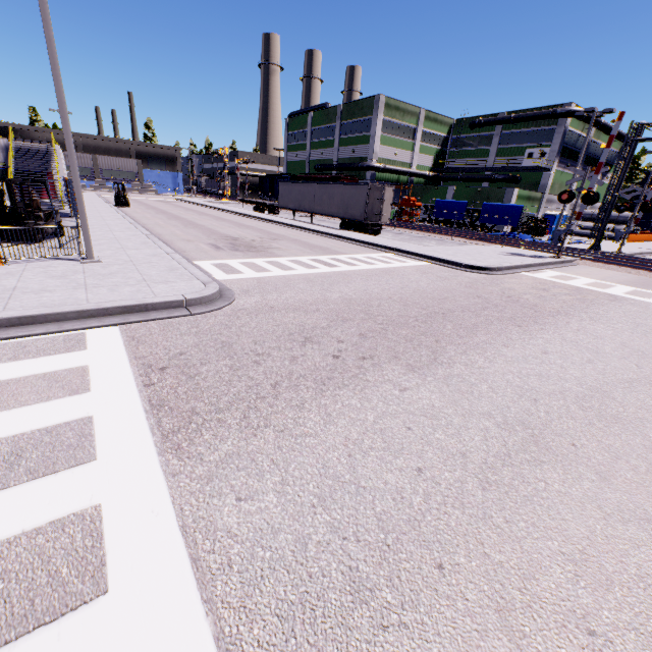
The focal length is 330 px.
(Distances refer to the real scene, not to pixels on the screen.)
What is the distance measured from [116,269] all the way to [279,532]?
30.0 feet

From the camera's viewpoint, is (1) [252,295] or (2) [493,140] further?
(2) [493,140]

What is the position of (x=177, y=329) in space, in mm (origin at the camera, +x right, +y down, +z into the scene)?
(-2909, 70, 6398)

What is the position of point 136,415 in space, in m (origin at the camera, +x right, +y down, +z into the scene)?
(-2.32, 1.09, 3.97)

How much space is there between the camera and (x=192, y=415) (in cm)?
405

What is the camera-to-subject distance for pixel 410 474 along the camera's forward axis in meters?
3.45

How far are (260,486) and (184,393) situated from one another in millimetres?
1936

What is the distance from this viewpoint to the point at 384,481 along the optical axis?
3.34 meters

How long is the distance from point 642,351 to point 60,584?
33.6 feet

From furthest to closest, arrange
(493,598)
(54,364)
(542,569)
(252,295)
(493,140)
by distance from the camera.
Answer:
(493,140) > (252,295) > (54,364) > (542,569) > (493,598)

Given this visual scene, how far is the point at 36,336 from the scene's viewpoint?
18.6ft

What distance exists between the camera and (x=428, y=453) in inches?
148

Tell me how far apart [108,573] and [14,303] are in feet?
20.8

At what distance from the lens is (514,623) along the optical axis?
2270 millimetres

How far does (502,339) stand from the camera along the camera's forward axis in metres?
7.26

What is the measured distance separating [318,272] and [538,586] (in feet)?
34.7

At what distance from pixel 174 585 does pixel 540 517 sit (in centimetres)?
320

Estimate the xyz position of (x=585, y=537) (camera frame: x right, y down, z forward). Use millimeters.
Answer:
(2328, 1898, 2928)

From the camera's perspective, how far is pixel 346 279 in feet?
37.4

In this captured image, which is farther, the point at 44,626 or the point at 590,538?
the point at 590,538

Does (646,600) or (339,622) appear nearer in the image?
(339,622)

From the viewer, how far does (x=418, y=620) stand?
2.24 m

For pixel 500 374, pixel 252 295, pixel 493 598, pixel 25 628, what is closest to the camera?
pixel 25 628
